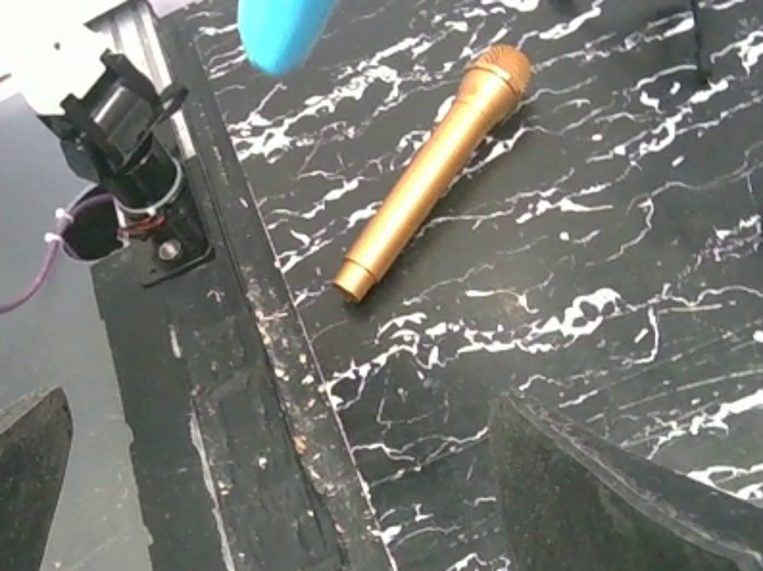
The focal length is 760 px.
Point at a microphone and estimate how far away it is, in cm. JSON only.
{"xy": [494, 87], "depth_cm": 56.5}
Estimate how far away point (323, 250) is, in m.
0.594
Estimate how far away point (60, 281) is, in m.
0.682
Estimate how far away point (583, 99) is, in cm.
58.0
